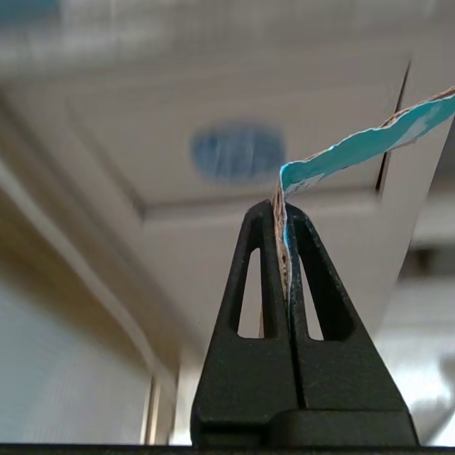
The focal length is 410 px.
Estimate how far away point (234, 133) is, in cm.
40.0
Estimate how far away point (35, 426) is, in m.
0.50
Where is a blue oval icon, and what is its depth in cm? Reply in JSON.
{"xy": [237, 149], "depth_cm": 42.2}
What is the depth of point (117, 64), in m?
0.32
